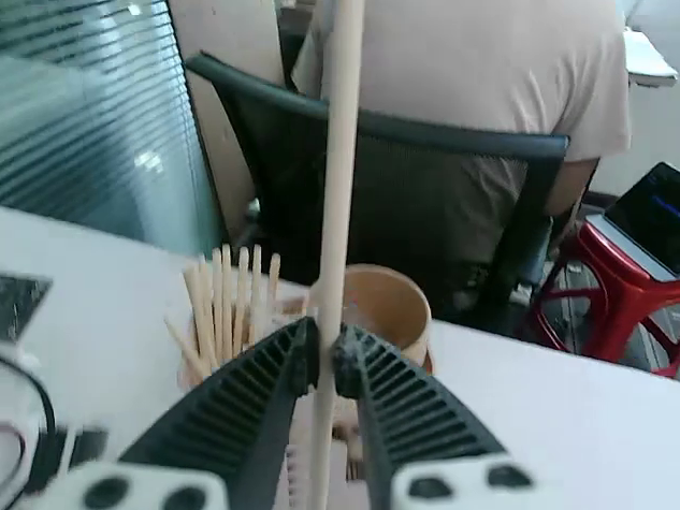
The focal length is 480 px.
Which is closer: pixel (486, 343), pixel (265, 34)?
Answer: Looks like pixel (486, 343).
So how far away from us is pixel (46, 180) in this picture? (in inches)
Answer: It's roughly 35.6 inches from the lens.
Straight-line distance, pixel (471, 178) to pixel (46, 180)? (in inches)
Answer: Best guess: 30.1 inches.
Estimate how far from the lens pixel (529, 37) is. (in inches)
Answer: 24.0 inches or so.
Has pixel (452, 369) got more than 11 inches of space between it and the camera?
Answer: yes
